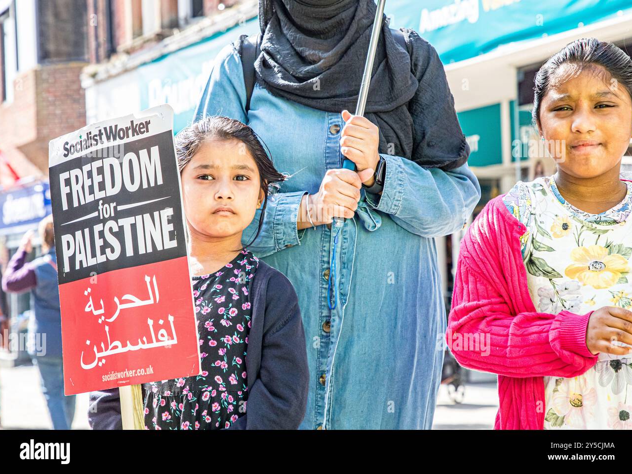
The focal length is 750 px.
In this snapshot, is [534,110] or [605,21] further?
[605,21]

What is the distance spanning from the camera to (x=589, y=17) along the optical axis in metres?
3.57

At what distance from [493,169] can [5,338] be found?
6.42m

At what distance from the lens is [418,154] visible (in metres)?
1.91

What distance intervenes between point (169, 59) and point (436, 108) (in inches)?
198

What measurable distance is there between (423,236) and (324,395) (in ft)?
1.54

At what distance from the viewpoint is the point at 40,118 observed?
7938 millimetres

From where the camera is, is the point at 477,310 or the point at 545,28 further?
the point at 545,28

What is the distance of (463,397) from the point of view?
6.67 m

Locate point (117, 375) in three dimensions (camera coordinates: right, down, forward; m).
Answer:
(-0.44, 0.31, 1.68)

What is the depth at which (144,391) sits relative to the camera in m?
1.73

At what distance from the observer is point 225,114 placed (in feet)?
6.15

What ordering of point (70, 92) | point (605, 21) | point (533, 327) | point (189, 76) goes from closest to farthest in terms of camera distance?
point (533, 327)
point (605, 21)
point (189, 76)
point (70, 92)

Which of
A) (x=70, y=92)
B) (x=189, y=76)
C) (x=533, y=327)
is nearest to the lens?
(x=533, y=327)

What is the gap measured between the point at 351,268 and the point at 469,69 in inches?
118

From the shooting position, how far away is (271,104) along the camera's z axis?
6.19ft

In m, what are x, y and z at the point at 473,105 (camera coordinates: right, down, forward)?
(1.12, -0.93, 5.33)

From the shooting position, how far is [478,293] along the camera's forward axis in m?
1.69

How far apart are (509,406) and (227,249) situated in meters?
0.74

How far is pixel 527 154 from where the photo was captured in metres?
4.02

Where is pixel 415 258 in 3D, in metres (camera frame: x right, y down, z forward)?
(0.25, 0.05, 1.89)

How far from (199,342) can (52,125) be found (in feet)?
22.9

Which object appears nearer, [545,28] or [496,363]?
[496,363]
